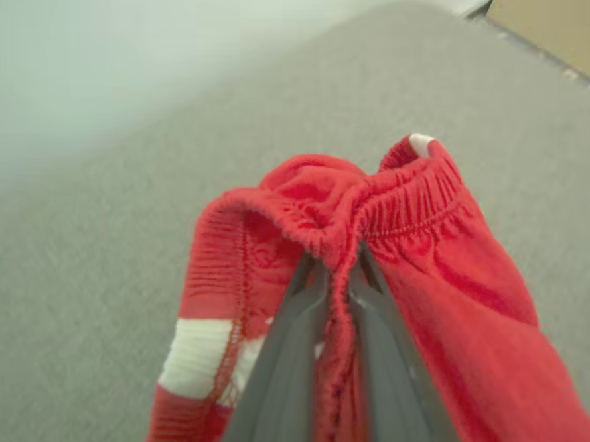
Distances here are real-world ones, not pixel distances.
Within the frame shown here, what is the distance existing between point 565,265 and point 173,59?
44.8cm

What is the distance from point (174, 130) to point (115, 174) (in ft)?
0.177

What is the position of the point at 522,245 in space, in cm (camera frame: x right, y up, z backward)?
(16.4, -1.7, -21.3)

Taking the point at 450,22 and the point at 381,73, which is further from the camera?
the point at 450,22

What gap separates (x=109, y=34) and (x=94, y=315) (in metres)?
0.306

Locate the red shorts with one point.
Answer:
[483, 310]

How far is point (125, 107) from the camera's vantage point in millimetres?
381

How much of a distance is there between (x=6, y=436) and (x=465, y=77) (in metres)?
0.430

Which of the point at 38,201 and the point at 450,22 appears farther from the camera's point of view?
the point at 450,22

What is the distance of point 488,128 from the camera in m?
0.277

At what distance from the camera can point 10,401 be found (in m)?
0.146

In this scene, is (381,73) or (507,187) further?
(381,73)

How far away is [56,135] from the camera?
35.0 cm

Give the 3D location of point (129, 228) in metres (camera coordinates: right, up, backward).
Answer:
(-0.098, -0.005, -0.198)

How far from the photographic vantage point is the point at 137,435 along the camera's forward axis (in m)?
0.141

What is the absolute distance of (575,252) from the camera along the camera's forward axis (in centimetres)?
21.7

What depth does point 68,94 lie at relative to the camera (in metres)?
0.344

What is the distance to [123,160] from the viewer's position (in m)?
0.229
